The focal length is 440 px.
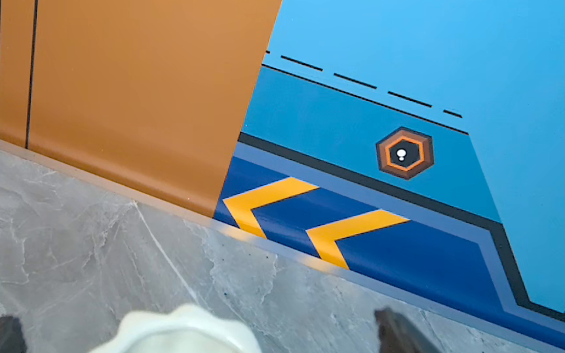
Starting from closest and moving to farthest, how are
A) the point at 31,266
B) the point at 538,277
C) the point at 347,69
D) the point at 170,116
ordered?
the point at 31,266 → the point at 347,69 → the point at 170,116 → the point at 538,277

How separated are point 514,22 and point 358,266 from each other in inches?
9.52

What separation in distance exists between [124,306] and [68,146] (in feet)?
0.567

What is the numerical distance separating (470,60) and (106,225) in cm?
30.9

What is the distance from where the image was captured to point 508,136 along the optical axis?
38.1cm

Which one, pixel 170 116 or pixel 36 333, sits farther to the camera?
pixel 170 116

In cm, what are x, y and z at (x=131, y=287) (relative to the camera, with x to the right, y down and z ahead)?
(-11.4, 7.5, 33.2)

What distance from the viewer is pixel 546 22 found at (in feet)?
1.085

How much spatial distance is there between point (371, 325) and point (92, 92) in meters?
0.298

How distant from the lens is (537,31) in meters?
0.334

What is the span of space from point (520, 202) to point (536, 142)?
53 millimetres

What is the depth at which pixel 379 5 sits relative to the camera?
32.7 centimetres

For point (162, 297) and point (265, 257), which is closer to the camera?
point (162, 297)

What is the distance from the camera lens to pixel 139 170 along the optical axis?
420 mm

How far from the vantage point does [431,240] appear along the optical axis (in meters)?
0.441

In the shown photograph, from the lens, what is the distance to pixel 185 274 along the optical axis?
36.1cm

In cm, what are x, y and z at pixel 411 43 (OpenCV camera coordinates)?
(9.4, -9.5, 34.2)

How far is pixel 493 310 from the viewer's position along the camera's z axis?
479mm

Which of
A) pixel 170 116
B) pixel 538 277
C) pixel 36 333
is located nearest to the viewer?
pixel 36 333

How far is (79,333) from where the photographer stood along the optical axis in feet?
0.967

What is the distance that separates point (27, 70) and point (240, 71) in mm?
200

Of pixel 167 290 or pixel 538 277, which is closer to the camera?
pixel 167 290

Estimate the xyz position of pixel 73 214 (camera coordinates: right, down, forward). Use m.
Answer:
(-0.177, 0.030, 0.357)
